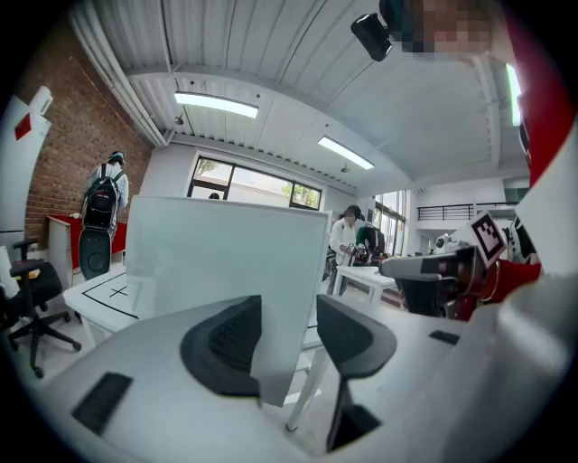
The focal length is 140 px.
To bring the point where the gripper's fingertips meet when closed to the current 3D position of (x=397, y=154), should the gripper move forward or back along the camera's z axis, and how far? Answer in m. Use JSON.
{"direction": "forward", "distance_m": 1.910}

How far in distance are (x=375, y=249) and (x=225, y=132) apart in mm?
5105

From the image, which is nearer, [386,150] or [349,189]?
[386,150]

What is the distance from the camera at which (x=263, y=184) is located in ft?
11.23

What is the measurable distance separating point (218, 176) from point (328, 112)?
269.8cm

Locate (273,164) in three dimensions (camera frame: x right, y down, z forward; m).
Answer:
(-0.419, -1.641, 3.111)

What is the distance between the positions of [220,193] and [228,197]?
201 millimetres

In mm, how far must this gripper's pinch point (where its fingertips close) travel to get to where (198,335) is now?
86

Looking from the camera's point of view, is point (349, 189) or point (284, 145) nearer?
point (284, 145)

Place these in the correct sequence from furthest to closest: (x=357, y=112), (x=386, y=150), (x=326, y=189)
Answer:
(x=326, y=189) → (x=386, y=150) → (x=357, y=112)

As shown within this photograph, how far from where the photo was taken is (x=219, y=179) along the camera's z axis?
2.95 m

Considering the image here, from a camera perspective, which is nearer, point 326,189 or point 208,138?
point 208,138

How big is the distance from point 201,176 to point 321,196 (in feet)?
10.59

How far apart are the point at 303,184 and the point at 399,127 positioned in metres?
2.69

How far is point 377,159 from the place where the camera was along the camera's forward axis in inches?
95.00

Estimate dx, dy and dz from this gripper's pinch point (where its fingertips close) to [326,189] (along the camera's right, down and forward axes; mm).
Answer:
(1039, -1273, 3687)

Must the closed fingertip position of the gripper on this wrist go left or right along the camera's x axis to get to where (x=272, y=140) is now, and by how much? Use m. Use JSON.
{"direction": "left", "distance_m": 0.380}

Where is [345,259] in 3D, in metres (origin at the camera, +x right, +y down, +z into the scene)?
(0.666, 0.346, 1.567)

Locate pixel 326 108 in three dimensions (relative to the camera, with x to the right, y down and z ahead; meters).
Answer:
(0.488, -1.661, 1.450)

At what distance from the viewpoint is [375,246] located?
3.93 m

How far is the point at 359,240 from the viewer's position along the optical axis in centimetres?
420.3

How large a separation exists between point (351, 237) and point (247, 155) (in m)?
2.81

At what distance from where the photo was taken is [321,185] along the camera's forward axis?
3.79 m

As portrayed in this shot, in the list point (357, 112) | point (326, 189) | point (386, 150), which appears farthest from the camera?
point (326, 189)

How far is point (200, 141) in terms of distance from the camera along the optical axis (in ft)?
7.86

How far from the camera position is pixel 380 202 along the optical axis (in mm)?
4452

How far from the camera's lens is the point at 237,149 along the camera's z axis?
9.033 ft
